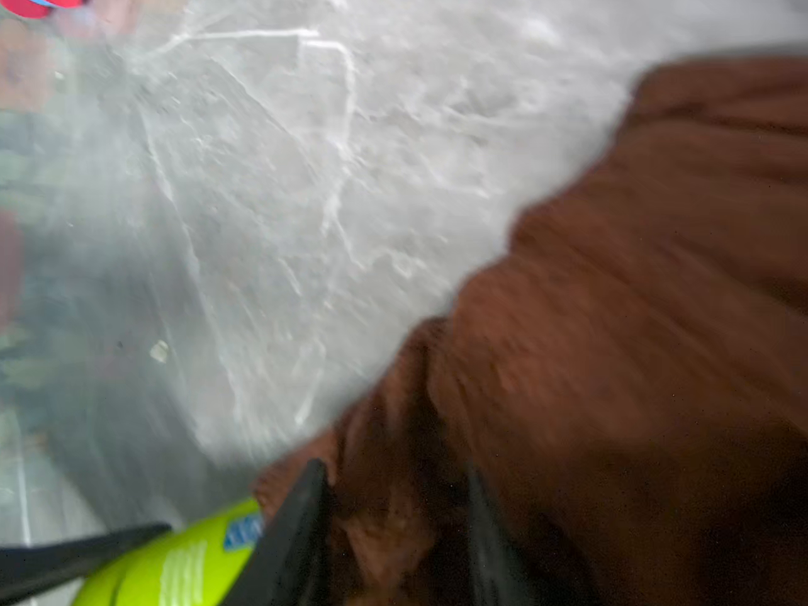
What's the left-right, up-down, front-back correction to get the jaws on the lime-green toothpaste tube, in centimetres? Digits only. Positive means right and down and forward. -6.2, 4.5, 0.2
